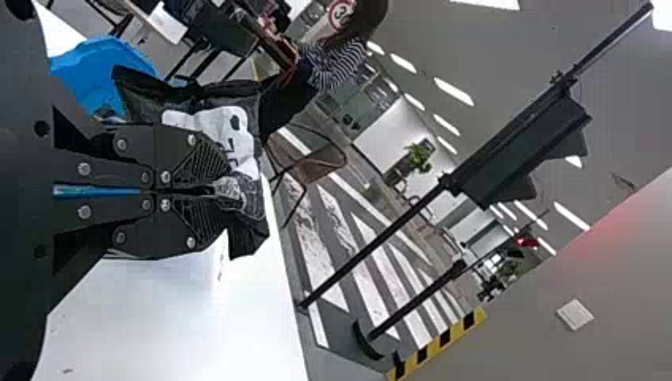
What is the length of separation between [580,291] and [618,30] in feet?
4.397

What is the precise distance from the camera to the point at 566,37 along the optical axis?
285.8 centimetres

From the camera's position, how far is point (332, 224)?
384.5 cm

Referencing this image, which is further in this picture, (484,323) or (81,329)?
(484,323)

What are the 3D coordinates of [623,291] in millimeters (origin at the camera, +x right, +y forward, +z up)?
(1430, 1728, -519)

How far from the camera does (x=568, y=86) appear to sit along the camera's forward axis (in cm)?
173.8

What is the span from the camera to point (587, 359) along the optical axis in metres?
1.673

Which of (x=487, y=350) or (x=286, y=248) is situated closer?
(x=487, y=350)

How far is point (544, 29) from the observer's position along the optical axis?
301.0 centimetres

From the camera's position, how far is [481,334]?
2061 millimetres

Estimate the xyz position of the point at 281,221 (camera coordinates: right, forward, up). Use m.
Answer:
(-0.483, 2.772, -0.262)

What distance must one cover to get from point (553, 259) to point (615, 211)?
43.0 cm

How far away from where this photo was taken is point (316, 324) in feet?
6.907

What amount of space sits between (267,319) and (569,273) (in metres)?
2.041

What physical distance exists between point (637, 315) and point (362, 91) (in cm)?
511.9

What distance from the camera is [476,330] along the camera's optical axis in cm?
209.2

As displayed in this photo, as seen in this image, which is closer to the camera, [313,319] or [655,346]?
[655,346]
